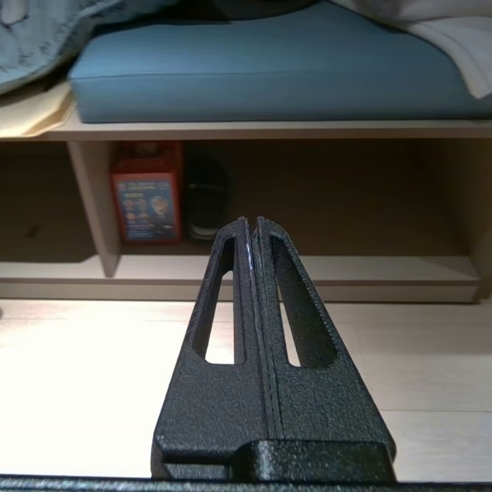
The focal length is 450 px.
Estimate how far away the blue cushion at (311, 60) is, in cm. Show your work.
Physical size ~ 57.6 cm
Edge pixels: (76, 63), (449, 59)
Size in the image = sqrt((449 - 76)**2 + (63 - 59)**2) = 373 px
Depth = focal length * physical size / size in the image = 450 * 57.6 / 373 = 69.5 cm
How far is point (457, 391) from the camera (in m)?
0.824
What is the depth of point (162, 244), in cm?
102.6
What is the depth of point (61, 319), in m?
0.975
